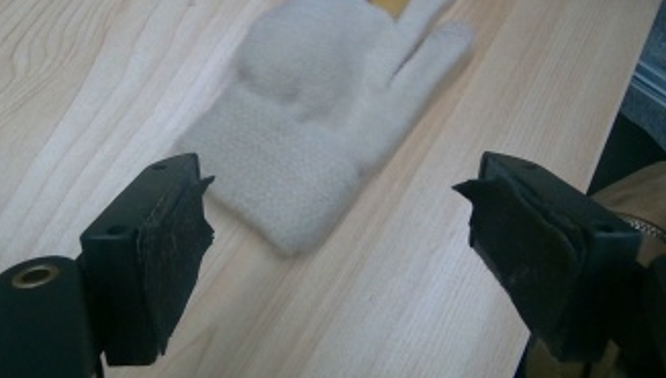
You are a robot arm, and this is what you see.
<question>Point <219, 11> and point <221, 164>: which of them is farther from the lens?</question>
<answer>point <219, 11></answer>
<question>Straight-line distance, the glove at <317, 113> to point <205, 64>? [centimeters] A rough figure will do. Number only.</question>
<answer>7</answer>
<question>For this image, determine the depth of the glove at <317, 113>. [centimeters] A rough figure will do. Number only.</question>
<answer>21</answer>
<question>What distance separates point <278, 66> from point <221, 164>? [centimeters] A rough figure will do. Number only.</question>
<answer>5</answer>
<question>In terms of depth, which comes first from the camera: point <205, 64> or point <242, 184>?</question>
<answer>point <242, 184></answer>
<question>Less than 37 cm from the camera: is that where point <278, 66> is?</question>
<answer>Yep.</answer>
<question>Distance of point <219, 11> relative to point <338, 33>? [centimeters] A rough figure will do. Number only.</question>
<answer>7</answer>
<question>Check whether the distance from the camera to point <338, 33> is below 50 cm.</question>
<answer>Yep.</answer>
